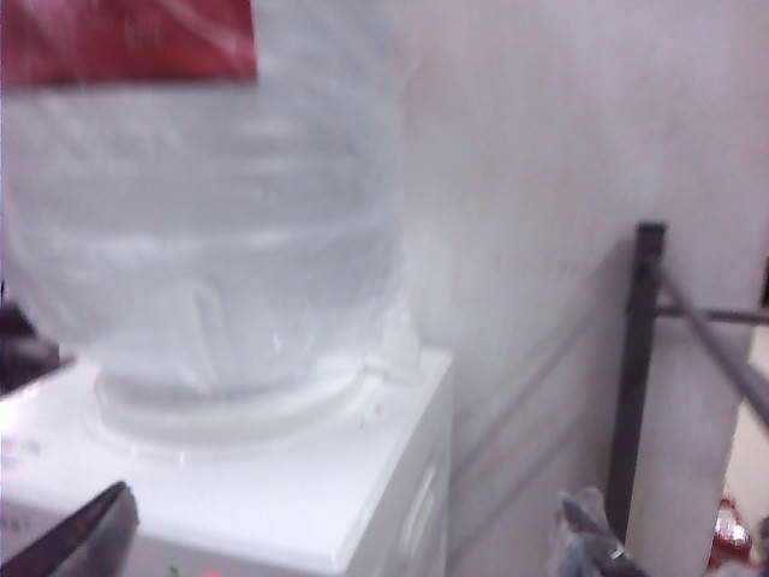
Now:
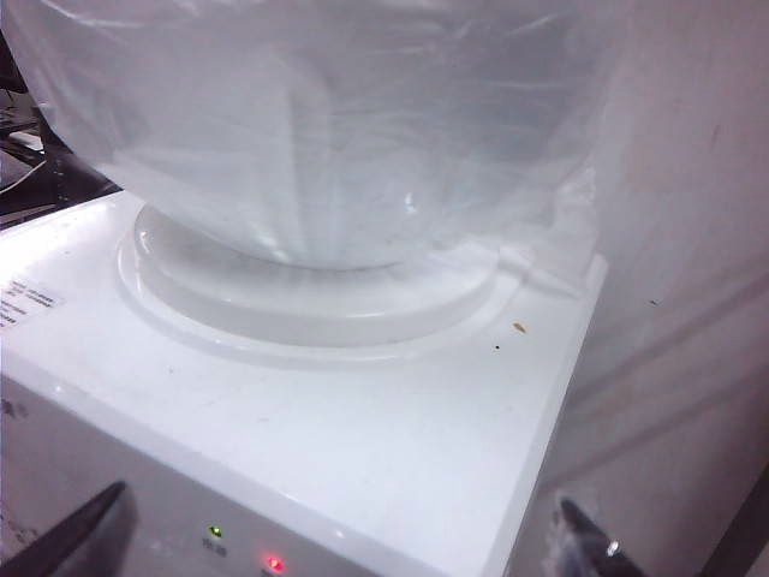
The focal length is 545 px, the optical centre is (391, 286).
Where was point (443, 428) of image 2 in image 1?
[320, 481]
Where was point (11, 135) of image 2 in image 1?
out of view
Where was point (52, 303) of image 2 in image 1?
[37, 450]
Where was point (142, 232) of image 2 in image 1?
[100, 389]
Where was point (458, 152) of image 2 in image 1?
[299, 307]
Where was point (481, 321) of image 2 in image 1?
[351, 410]
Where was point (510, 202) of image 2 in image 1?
[344, 329]
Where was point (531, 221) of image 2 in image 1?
[368, 338]
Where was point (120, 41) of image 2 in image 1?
[93, 281]
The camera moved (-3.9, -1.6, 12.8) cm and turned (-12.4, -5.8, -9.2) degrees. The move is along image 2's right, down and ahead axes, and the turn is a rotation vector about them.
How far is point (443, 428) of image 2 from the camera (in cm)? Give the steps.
Match in image 1: (320, 481)
Lens distortion: small
Without the rotation = (320, 481) rotated by (12.4, 5.8, 9.2) degrees = (358, 346)
Parallax in x = 358 - 443 = -85 px
Pixels from centre = 358 - 391 = -33 px
Depth = (focal length * move right - pixels from centre * move ahead) / parallax = (545 * (-3.9) - (-33) * 12.8) / (-85) = (-2125.5 - (-422.4)) / (-85) = -1703.1 / (-85) = 20.0 cm
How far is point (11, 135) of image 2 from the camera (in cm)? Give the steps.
Match in image 1: out of view, so can't triangulate
Depth by eye ~ 82.2 cm
